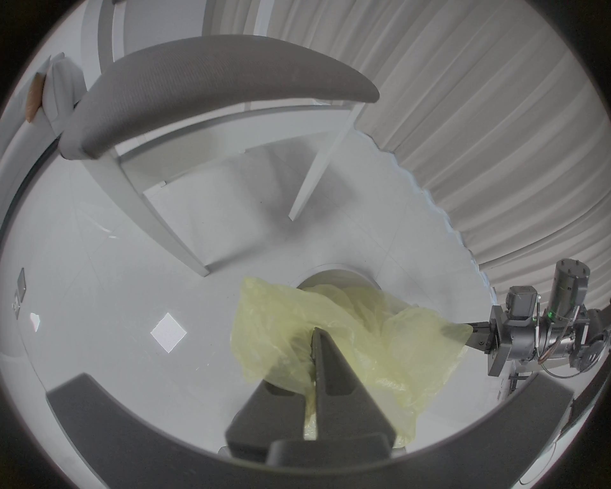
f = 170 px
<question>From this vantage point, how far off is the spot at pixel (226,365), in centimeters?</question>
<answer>Approximately 35.1 cm</answer>
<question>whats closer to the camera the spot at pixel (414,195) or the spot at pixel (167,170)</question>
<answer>The spot at pixel (167,170)</answer>
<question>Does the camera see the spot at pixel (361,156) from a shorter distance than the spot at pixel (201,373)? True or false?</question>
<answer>False</answer>
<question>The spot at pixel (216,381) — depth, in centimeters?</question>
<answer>Approximately 32.6 cm</answer>
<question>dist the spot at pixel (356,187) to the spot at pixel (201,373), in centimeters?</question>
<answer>Approximately 90.5 cm</answer>
